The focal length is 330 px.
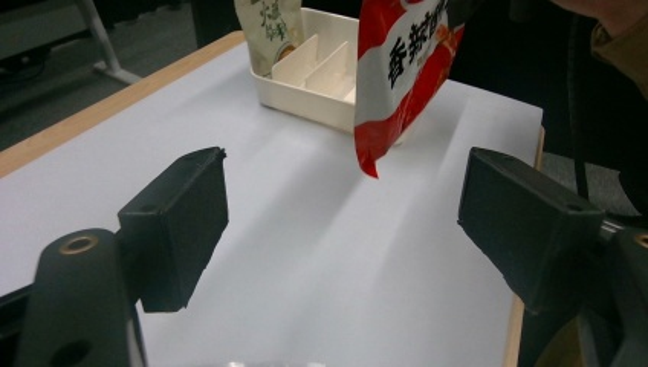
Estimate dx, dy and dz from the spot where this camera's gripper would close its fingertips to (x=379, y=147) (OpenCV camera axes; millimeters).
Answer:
(36, -22, 134)

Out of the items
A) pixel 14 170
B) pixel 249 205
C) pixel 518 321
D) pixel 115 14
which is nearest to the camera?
pixel 518 321

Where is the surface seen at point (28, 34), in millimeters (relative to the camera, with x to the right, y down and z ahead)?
(-1231, -623, 1375)

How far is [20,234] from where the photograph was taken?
0.306 meters

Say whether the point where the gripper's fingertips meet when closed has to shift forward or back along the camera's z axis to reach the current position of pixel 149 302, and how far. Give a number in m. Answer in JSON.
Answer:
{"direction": "back", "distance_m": 0.033}

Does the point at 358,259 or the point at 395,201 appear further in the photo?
the point at 395,201

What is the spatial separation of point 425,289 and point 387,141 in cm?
14.0

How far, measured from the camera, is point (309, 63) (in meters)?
0.503

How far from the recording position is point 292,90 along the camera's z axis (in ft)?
1.366

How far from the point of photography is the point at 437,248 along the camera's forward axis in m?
0.321

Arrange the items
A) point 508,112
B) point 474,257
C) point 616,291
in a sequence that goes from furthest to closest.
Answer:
point 508,112 > point 474,257 > point 616,291

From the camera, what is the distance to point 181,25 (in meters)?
2.198

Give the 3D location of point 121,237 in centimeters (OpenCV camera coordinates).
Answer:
(-4.2, 1.1, 6.9)

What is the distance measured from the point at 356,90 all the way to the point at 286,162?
20.9 cm

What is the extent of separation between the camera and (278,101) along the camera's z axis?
1.451 feet

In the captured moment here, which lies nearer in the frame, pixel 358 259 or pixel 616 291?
pixel 616 291

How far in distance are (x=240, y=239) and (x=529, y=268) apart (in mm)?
273

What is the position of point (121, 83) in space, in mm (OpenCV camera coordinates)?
(-1036, -514, 1686)

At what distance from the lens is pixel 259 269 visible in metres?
0.295

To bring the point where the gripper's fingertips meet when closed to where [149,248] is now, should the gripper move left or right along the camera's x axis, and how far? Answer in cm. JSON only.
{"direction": "left", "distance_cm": 4.2}

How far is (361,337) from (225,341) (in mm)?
105

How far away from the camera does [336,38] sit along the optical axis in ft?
1.610

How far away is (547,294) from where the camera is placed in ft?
0.245

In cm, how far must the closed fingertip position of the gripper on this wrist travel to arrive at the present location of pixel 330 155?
29.9

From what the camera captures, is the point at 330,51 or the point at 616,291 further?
the point at 330,51

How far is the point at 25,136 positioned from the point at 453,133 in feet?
5.557

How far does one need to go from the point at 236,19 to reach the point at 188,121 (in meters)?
1.093
